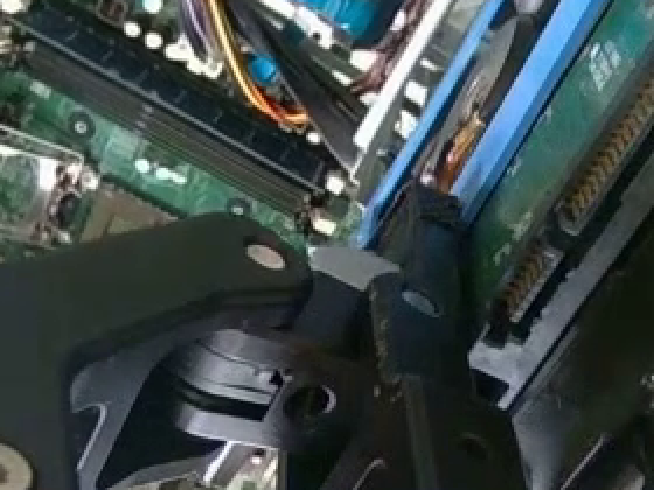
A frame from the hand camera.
* **3D dist the spot at (26,36) to the disk at (615,129) (meters):** 0.326
* **distance from the spot at (155,38) to the spot at (167,297) (meters):** 0.304
* **lens-to-disk at (615,129) distance (meters):** 0.115
* **line length the spot at (587,407) to the spot at (575,155) (meters):** 0.035
* **farther-by the spot at (26,36) vs the spot at (381,472) (meters):** 0.304
* **distance from the spot at (381,472) to the spot at (78,211) (meters):** 0.371
* **lens-to-spot at (575,155) distance (meters):** 0.121
* **farther-by the spot at (587,407) vs the spot at (167,297) (meters):** 0.028
